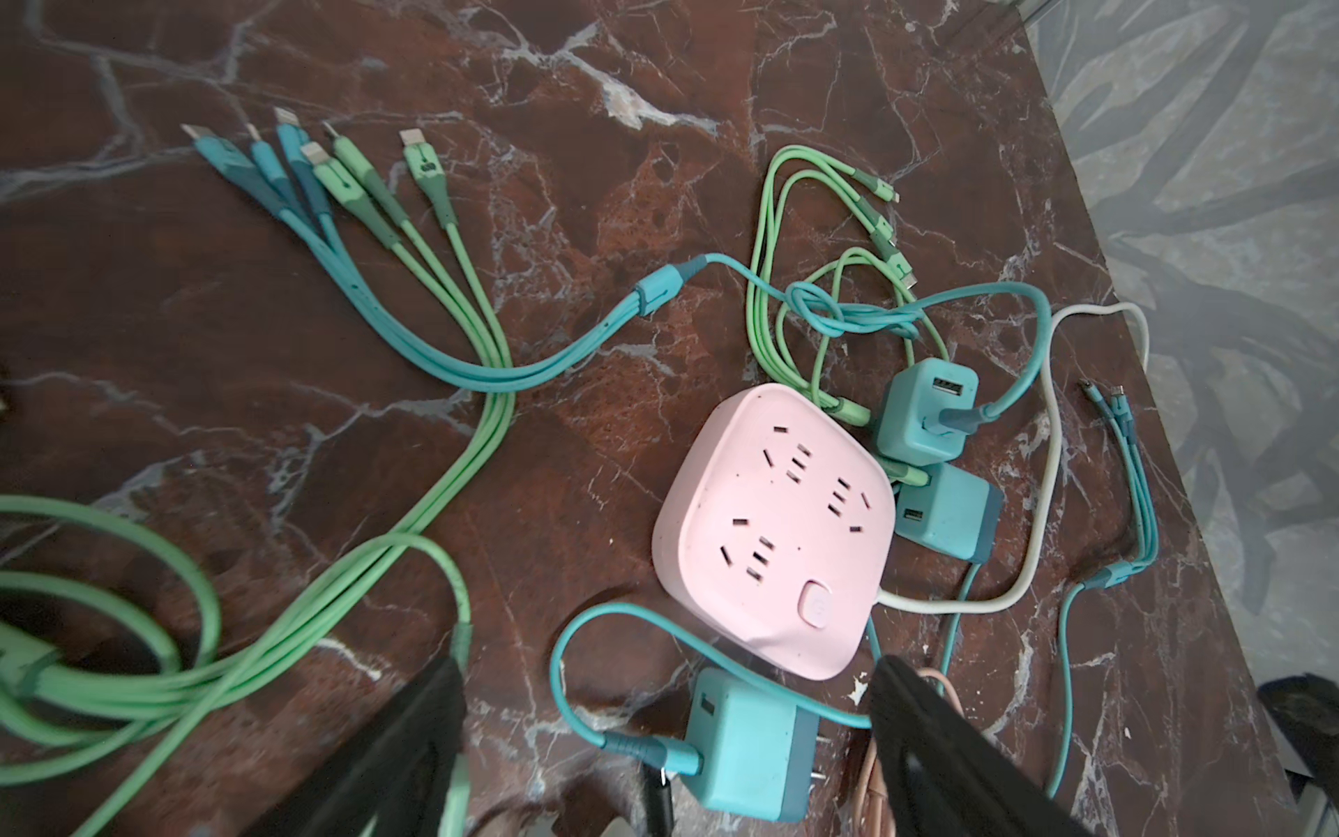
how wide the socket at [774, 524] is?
roughly 10.2 centimetres

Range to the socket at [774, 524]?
roughly 19.1 centimetres

